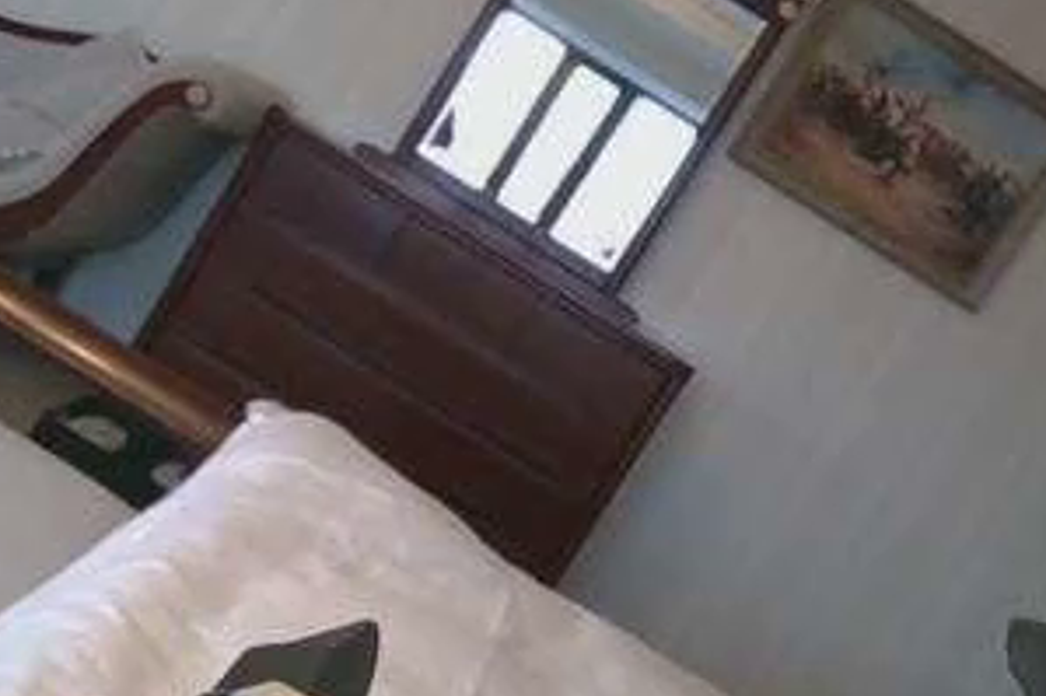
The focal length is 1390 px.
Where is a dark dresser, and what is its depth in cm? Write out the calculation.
Pixel: (330, 295)
Opposite edges: (208, 222), (629, 466)
Apparent size = sqrt((629 - 208)^2 + (466 - 222)^2) = 487 px
Actual size: about 112.0 cm
Depth = focal length * actual size / apparent size = 1390 * 112.0 / 487 = 319.7 cm
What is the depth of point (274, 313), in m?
3.181
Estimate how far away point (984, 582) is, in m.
3.751
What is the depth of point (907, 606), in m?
3.748
